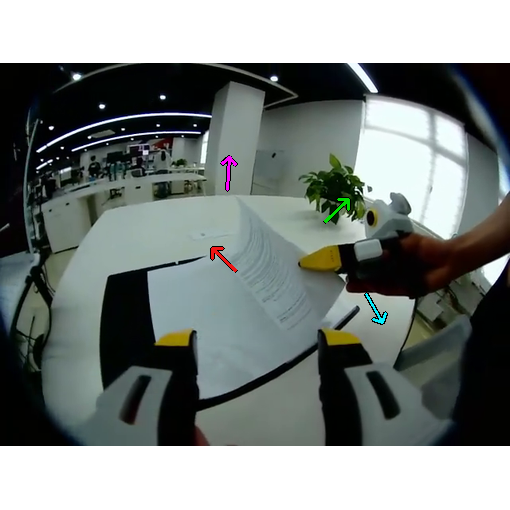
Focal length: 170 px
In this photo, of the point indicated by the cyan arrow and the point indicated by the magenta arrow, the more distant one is the point indicated by the magenta arrow.
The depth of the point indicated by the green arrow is 68.2 cm.
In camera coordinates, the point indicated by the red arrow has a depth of 45.6 cm.
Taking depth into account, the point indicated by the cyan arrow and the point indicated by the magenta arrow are 292.4 cm apart.
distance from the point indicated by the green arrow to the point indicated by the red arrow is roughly 64.9 cm
